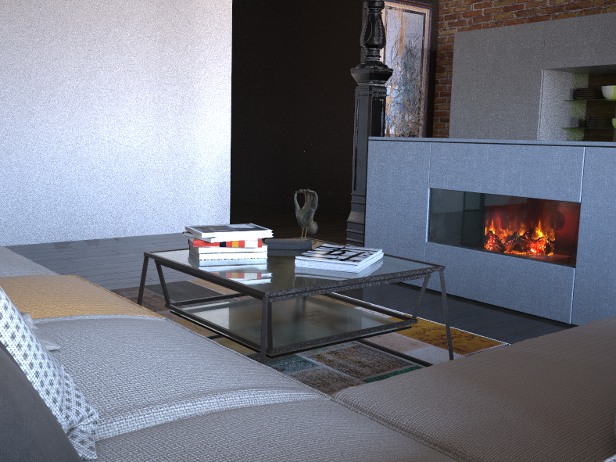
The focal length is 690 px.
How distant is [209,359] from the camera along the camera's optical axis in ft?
4.52

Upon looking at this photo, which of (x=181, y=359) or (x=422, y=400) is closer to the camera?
(x=422, y=400)

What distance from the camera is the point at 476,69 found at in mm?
6297

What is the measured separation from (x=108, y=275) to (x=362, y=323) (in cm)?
210

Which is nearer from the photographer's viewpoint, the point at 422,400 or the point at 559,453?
the point at 559,453

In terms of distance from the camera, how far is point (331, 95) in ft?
23.7

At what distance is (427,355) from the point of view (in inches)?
106

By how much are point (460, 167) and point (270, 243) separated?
55.4 inches

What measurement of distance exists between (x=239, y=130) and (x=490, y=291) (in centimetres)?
559

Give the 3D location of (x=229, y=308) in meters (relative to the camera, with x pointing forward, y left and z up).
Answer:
(2.58, 0.29, -0.29)

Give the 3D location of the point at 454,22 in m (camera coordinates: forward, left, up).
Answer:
(7.33, -1.53, 2.19)

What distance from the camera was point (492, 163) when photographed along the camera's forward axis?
348 centimetres

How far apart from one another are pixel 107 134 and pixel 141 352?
428 cm

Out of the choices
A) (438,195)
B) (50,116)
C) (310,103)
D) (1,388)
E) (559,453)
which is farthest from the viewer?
(310,103)

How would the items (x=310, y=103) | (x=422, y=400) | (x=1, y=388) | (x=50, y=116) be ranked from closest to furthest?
(x=1, y=388) < (x=422, y=400) < (x=50, y=116) < (x=310, y=103)

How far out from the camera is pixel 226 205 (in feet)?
20.0

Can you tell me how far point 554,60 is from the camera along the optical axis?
570 cm

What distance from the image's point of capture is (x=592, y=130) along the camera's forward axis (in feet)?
20.5

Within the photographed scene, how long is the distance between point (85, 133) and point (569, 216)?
3.57 meters

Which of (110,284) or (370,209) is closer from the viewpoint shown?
(110,284)

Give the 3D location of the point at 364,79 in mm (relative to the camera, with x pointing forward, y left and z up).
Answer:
(4379, -355, 954)

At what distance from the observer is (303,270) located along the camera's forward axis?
2264 mm

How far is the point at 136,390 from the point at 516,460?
612 mm
